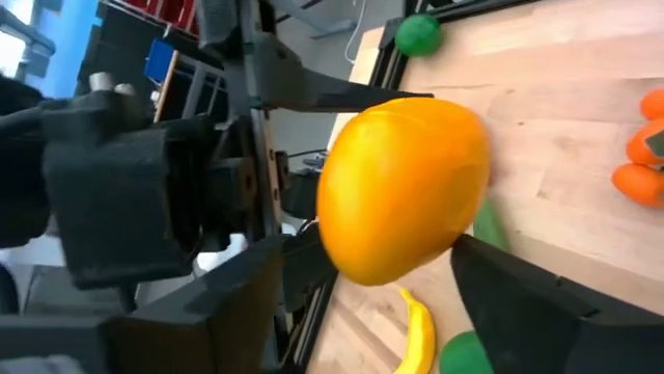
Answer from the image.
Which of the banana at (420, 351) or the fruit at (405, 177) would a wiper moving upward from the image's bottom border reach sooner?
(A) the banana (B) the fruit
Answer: A
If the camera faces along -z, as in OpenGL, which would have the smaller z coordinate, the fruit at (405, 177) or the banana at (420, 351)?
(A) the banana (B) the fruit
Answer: A
